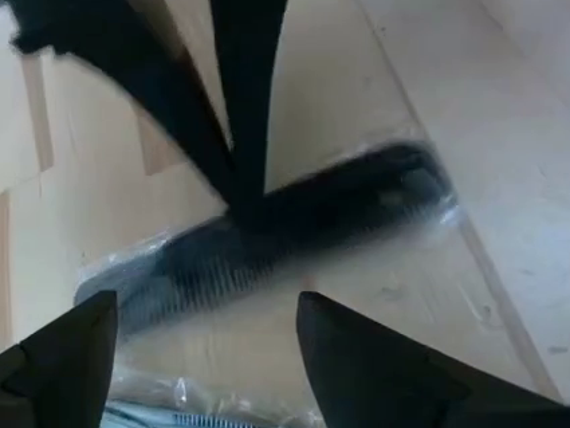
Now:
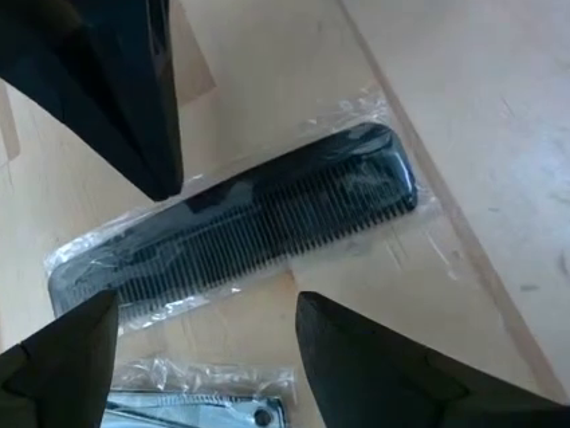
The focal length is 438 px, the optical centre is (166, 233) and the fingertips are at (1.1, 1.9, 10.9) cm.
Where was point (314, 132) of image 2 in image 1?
[347, 155]
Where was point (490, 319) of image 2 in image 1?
[518, 376]
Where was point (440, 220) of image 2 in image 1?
[472, 274]
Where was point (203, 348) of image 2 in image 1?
[224, 371]
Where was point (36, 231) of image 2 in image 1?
[62, 243]
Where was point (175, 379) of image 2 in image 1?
[197, 399]
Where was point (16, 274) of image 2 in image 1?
[36, 283]
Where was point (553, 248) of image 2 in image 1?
out of view
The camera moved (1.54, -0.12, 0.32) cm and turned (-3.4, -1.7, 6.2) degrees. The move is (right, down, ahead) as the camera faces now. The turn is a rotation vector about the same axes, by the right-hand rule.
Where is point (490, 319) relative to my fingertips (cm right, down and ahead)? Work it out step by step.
Match in image 1: (518, 376)
Lens distortion: small
Corrected for the turn = (518, 376) rotated by (3.4, 1.7, -6.2) degrees = (547, 311)
Shift in x = 547 - 490 = 57 px
Pixels from centre = 547 - 166 = 381 px
Depth = (focal length * move right - pixels from centre * move ahead) / shift = (438 * 1.54 - 381 * 0.32) / 57 = (674.52 - 121.92) / 57 = 552.6 / 57 = 9.7 cm
Right of the camera = (x - centre x) * depth / focal length = (490 - 166) * 9.7 / 438 = 7.2 cm
Down from the camera = (y - centre y) * depth / focal length = (319 - 233) * 9.7 / 438 = 1.9 cm
Offset = (right, down, depth) - fingertips = (7.2, 1.9, 9.7) - (1.1, 1.9, 10.9) = (6.1, 0.0, -1.2) cm
Would closing now pinch that exact spot? no
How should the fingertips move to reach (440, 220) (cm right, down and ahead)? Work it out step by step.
Match in image 1: (472, 274)
Lens distortion: small
Corrected for the turn = (472, 274) rotated by (3.4, 1.7, -6.2) degrees = (493, 214)
Shift in x = 493 - 440 = 53 px
Pixels from centre = 493 - 166 = 327 px
Depth = (focal length * move right - pixels from centre * move ahead) / shift = (438 * 1.54 - 327 * 0.32) / 53 = (674.52 - 104.64) / 53 = 569.88 / 53 = 10.8 cm
Right of the camera = (x - centre x) * depth / focal length = (440 - 166) * 10.8 / 438 = 6.8 cm
Down from the camera = (y - centre y) * depth / focal length = (220 - 233) * 10.8 / 438 = -0.3 cm
Offset = (right, down, depth) - fingertips = (6.8, -0.3, 10.8) - (1.1, 1.9, 10.9) = (5.7, -2.2, -0.1) cm
Would closing now pinch that exact spot? no
